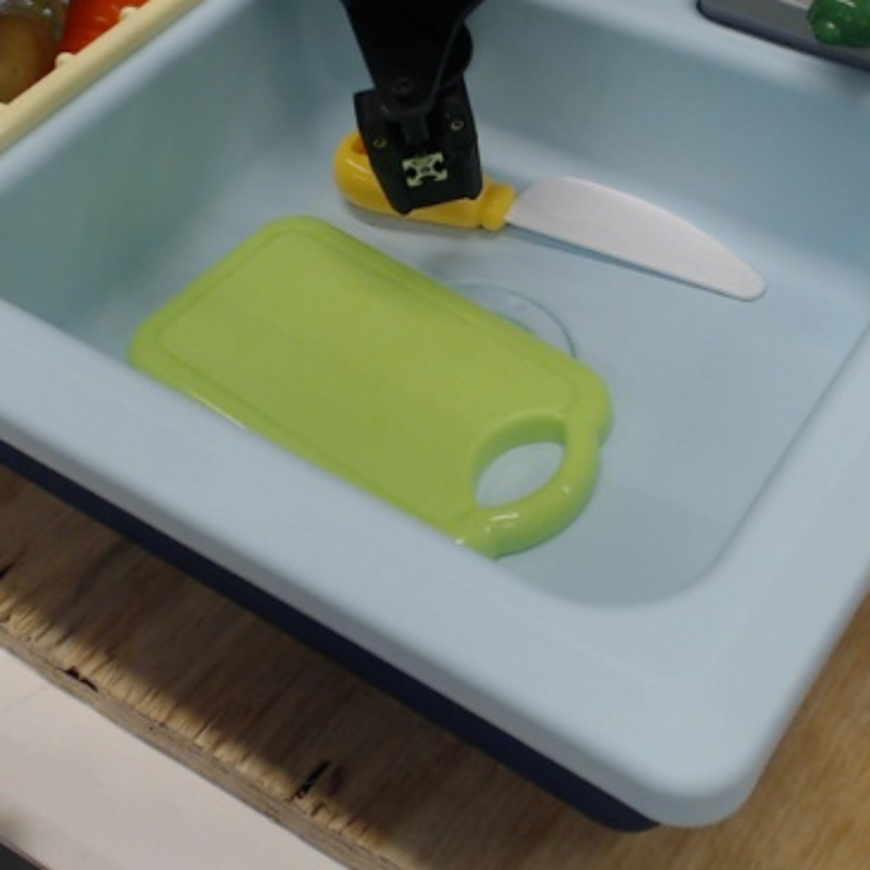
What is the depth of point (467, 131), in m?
0.369
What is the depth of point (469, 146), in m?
0.375
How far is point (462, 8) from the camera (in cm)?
35.8
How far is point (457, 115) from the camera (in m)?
0.363
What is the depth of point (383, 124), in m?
0.362
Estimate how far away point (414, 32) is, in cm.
35.6
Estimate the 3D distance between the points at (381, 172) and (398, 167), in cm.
0.5
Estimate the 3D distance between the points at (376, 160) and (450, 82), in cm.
2.8
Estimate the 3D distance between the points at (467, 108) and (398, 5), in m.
0.031
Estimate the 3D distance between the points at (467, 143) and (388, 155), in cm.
2.0
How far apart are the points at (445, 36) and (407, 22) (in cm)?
1.1
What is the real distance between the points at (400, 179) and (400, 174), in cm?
0.2
